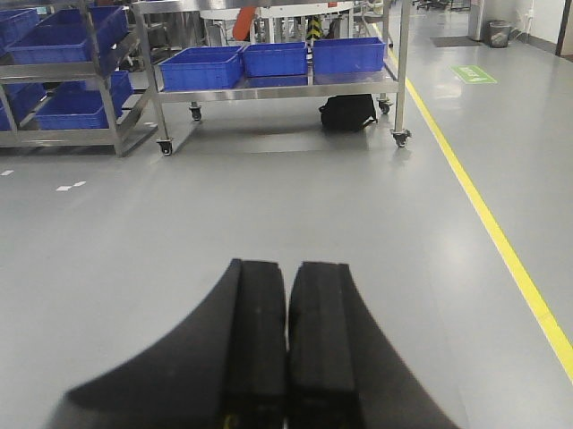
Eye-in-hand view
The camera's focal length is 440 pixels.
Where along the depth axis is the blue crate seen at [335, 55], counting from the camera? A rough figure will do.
2.7 metres.
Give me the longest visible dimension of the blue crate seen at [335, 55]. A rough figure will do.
Roughly 0.4 metres at its longest.
